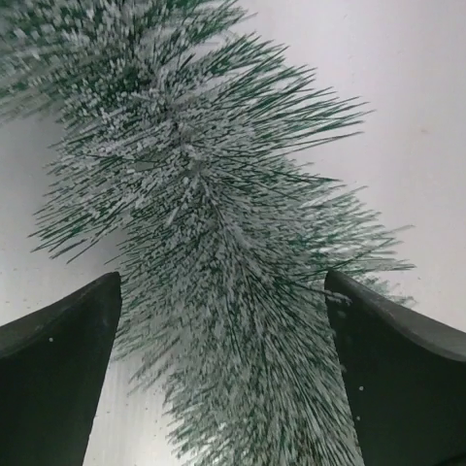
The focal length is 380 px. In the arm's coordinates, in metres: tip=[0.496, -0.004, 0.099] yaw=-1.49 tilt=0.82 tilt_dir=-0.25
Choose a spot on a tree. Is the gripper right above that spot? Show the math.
Tree: pixel (185, 116)
Going straight down, the gripper lands at: (176, 249)
Gap right in the image ≈ -0.003 m
Gap up in the image ≈ 0.070 m
Image right, in the arm's axes = (cos(yaw), sin(yaw)) = (cos(-1.49), sin(-1.49)) = (0.081, -0.997)
Image up, in the arm's axes = (-sin(yaw), cos(yaw)) = (0.997, 0.081)
Move = gap right × image right + gap up × image up = -0.003 × (0.081, -0.997) + 0.070 × (0.997, 0.081) = (0.070, 0.009) m
Target = tip + move = (0.496, -0.004) + (0.070, 0.009) = (0.566, 0.005) m
Distance to move = √(0.070² + 0.009²) = 0.071 m
Lined up (within 0.02 m)? 0.071 ≥ 0.02, so no
